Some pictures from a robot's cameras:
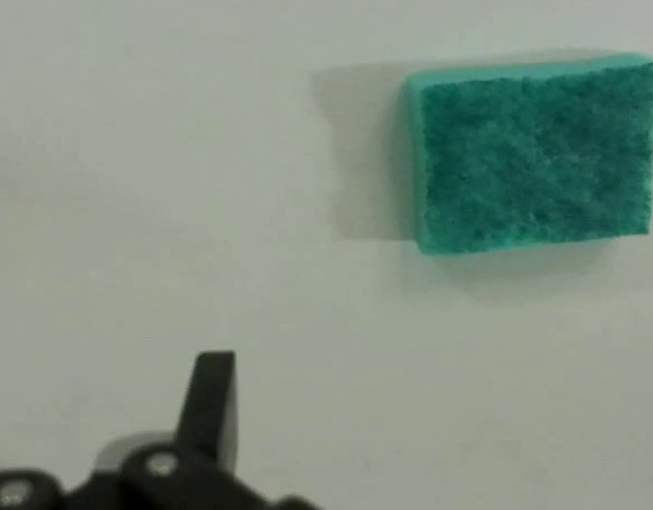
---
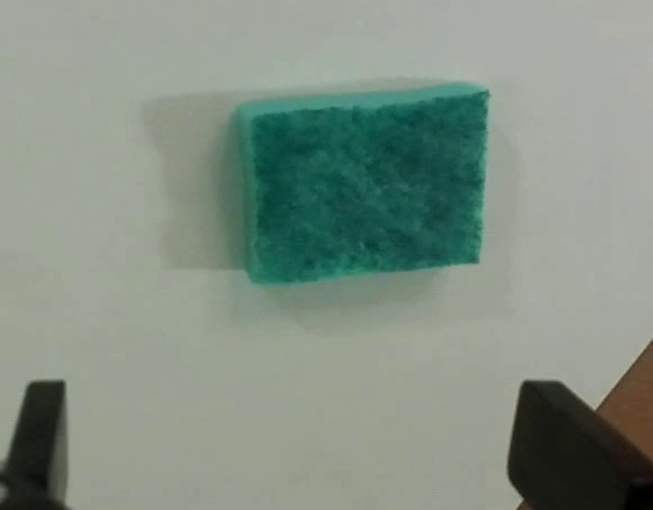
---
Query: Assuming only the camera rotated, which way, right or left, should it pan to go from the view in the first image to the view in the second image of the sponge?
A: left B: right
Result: B
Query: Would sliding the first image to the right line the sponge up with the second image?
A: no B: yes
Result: A
